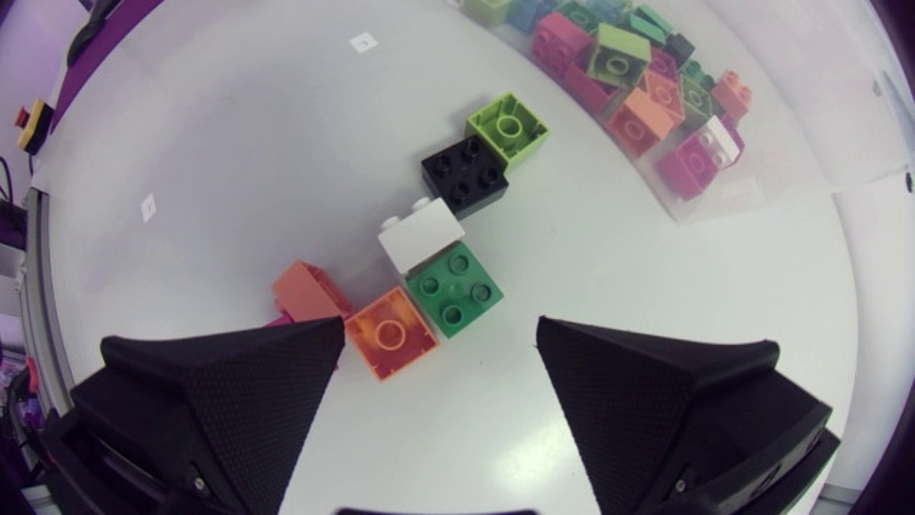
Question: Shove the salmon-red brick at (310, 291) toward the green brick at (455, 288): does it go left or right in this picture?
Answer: right

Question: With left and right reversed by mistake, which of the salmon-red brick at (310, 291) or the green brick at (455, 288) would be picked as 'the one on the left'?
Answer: the green brick

